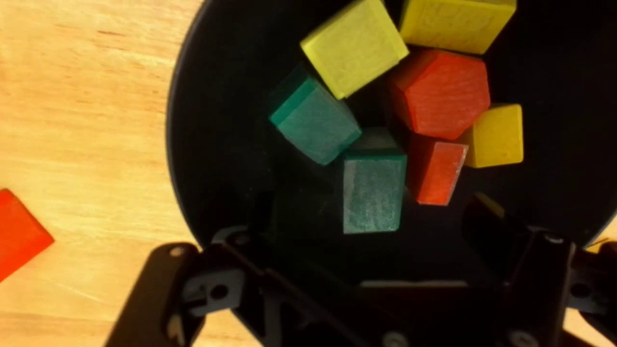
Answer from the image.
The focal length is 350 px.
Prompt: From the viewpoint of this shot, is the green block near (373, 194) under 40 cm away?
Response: yes

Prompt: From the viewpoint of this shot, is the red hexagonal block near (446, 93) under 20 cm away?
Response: yes

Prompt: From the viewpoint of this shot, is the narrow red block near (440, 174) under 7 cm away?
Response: no

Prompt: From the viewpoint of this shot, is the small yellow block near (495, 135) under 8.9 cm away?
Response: no

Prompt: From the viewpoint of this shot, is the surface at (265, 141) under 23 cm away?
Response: yes

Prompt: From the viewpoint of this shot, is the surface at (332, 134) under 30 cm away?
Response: yes

